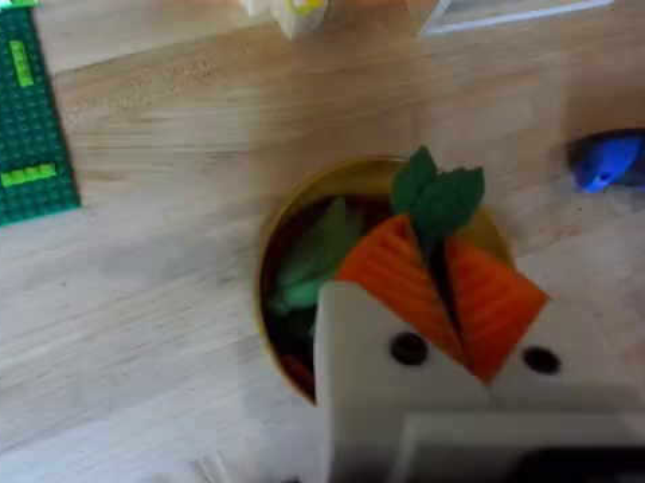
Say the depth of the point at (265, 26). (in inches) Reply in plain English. The distance between the lens and the point at (265, 26) is 15.7 in.
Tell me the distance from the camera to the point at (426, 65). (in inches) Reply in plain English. The camera is separated from the point at (426, 65) by 16.6 in.
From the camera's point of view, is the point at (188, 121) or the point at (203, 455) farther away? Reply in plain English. Comparing the point at (203, 455) with the point at (188, 121), the object at greater depth is the point at (188, 121).
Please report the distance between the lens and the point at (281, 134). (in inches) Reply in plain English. The camera is separated from the point at (281, 134) by 14.9 in.
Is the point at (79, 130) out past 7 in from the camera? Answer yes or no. Yes.
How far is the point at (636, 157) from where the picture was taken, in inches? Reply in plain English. The point at (636, 157) appears at a camera distance of 15.1 in.
